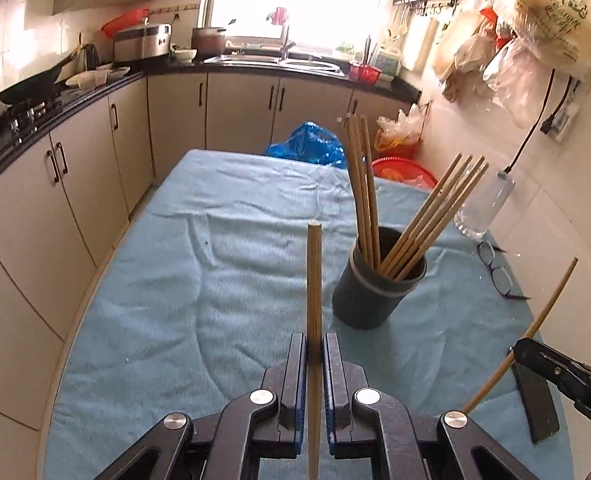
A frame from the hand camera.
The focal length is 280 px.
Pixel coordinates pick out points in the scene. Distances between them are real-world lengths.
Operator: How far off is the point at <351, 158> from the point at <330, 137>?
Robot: I'd say 73.2cm.
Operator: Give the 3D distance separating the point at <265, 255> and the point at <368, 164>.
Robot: I get 19.4cm.
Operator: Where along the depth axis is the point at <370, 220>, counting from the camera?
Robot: I'd estimate 26.7cm.
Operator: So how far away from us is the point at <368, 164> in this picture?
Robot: The point at <368, 164> sits about 24.3cm away.
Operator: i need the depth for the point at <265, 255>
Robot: Its depth is about 37.8cm.
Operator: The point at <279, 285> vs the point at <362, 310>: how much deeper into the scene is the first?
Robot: Depth difference is 5.2cm.
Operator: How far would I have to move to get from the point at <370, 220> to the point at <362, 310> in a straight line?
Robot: About 10.0cm, straight-line.
